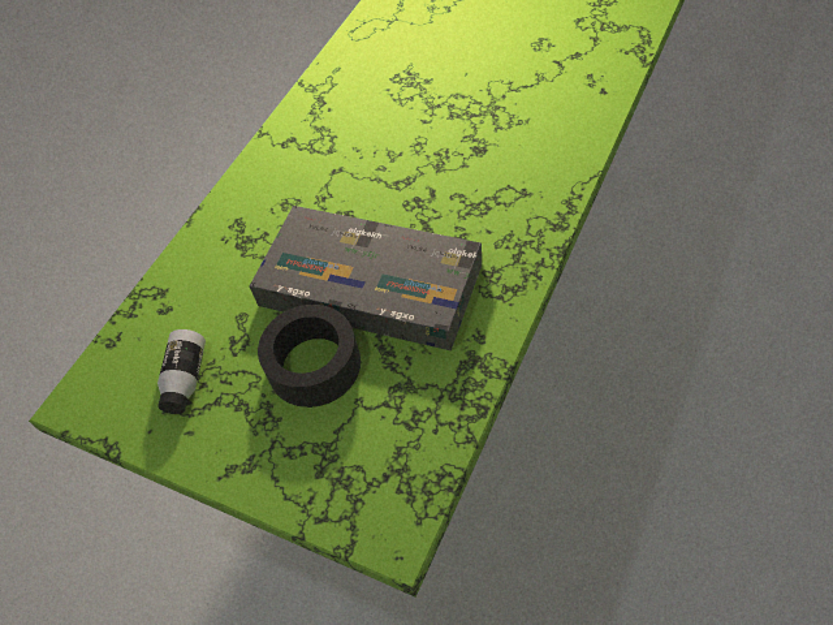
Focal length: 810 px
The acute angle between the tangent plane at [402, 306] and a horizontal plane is 0°.
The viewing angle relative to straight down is 35°.
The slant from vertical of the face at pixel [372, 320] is 1°.
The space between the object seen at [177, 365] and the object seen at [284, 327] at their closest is 8 cm.
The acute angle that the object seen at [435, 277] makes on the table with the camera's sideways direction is 19°.
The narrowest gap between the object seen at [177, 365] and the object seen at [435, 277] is 8 cm.
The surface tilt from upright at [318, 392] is 0°.
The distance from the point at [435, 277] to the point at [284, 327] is 19 cm.
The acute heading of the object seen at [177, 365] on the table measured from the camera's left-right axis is 88°.
